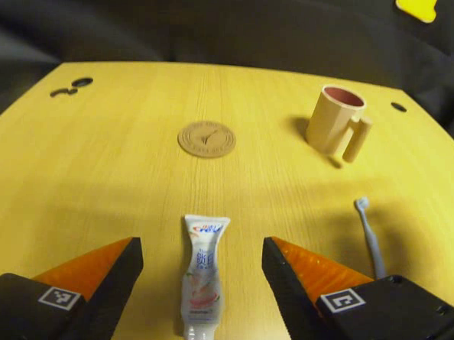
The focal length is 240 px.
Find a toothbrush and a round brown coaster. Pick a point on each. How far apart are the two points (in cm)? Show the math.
Toothbrush: at (369, 235), depth ≈ 24.2 cm
Round brown coaster: at (206, 140), depth ≈ 37.8 cm
Gap across the image ≈ 25.3 cm
Depth gap = 37.8 - 24.2 = 13.6 cm
Distance = √(gap across the image² + depth gap²) = √(25.3² + 13.6²) = 28.7 cm
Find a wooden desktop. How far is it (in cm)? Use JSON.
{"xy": [84, 175], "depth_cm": 30.0}
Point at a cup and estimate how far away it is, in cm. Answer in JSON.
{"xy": [335, 121], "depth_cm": 33.3}
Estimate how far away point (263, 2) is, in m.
0.465
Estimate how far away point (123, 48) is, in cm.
56.3
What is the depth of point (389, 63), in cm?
55.5
